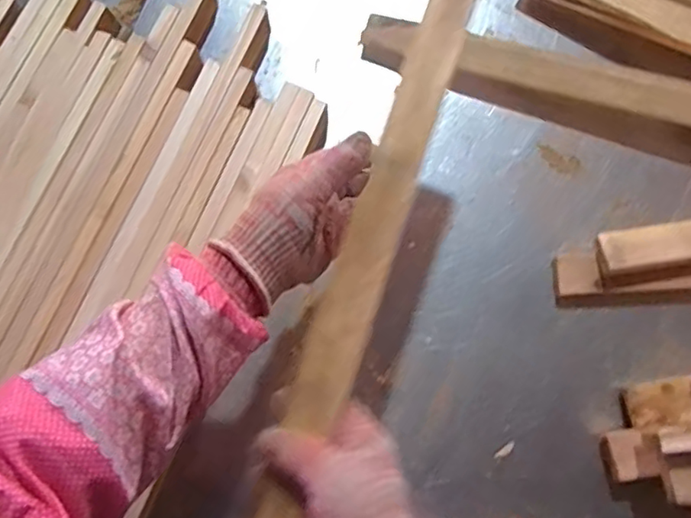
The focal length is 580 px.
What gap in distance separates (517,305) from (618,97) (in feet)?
0.791

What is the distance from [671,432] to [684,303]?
0.151 m

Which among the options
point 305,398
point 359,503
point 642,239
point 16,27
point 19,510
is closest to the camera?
point 19,510

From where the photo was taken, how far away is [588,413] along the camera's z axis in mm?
571

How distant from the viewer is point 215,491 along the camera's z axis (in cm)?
56.2

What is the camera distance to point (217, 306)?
38.6 centimetres

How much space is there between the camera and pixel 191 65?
0.599 m

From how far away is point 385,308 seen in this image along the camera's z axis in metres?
0.593

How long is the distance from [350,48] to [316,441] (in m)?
0.441

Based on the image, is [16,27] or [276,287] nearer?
[276,287]

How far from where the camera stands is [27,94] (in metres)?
0.609

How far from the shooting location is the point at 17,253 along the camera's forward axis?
0.558 metres

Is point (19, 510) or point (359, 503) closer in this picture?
point (19, 510)

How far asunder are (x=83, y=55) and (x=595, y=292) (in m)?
0.581

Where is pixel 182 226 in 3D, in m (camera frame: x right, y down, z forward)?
(-0.159, -0.033, 0.570)

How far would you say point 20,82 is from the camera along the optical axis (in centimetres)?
61.3

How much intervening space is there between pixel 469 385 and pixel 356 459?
207mm

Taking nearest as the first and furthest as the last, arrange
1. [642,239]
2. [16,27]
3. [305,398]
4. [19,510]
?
[19,510]
[305,398]
[642,239]
[16,27]

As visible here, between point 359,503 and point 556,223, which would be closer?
point 359,503

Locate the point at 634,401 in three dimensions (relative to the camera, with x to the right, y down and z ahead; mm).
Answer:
(268, 132, 551)

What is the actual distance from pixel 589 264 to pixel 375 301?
0.272 m

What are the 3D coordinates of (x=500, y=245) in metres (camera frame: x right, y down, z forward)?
(0.159, -0.015, 0.600)

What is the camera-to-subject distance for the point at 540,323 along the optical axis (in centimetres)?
58.2
